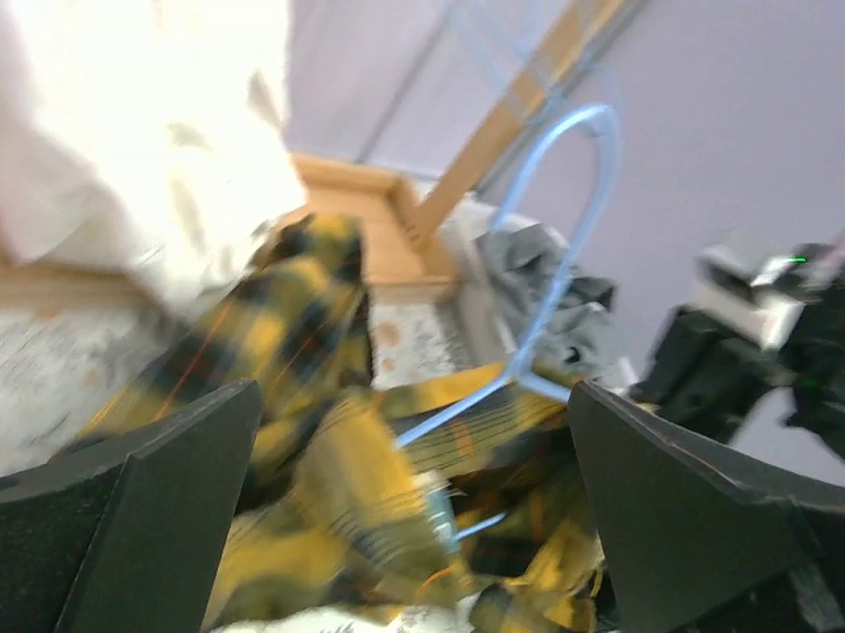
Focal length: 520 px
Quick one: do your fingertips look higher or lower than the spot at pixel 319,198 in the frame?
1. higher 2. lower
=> 2
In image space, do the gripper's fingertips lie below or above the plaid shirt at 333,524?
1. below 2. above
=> 2
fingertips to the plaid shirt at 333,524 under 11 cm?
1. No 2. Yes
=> 2
